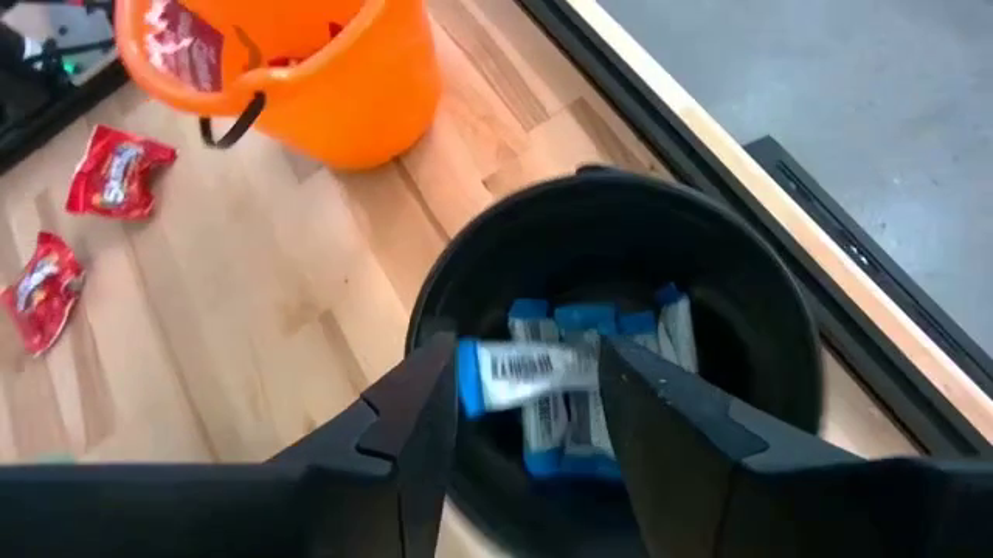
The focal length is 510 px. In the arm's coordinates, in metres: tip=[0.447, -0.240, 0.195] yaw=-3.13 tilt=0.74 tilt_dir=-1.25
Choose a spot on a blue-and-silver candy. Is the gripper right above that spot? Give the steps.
Blue-and-silver candy: at (536, 372)
Where the gripper would land: (602, 419)
Offset right in the image ~ -0.026 m
Offset up in the image ~ 0.018 m
Image right, in the arm's axes = (cos(yaw), sin(yaw)) = (cos(-3.13), sin(-3.13)) = (-1.000, -0.012)
Image up, in the arm's axes = (-sin(yaw), cos(yaw)) = (0.012, -1.000)
Move = offset right * image right + offset up * image up = -0.026 * (-1.000, -0.012) + 0.018 * (0.012, -1.000) = (0.026, -0.018) m
Goal = tip + move = (0.447, -0.240) + (0.026, -0.018) = (0.473, -0.258) m
Length of the move = sqrt(0.026**2 + (-0.018)**2) = 0.032 m
Lined up (within 0.02 m)? 0.032 >= 0.02, so no
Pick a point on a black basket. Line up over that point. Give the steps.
Black basket: at (621, 219)
Where the gripper would land: (602, 419)
Offset right in the image ~ 0.019 m
Offset up in the image ~ 0.080 m
Image right, in the arm's axes = (cos(yaw), sin(yaw)) = (cos(-3.13), sin(-3.13)) = (-1.000, -0.012)
Image up, in the arm's axes = (-sin(yaw), cos(yaw)) = (0.012, -1.000)
Move = offset right * image right + offset up * image up = 0.019 * (-1.000, -0.012) + 0.080 * (0.012, -1.000) = (-0.018, -0.080) m
Goal = tip + move = (0.447, -0.240) + (-0.018, -0.080) = (0.429, -0.320) m
Length of the move = sqrt((-0.018)**2 + (-0.080)**2) = 0.082 m
Lined up before the move (within 0.02 m)? 0.082 >= 0.02, so no
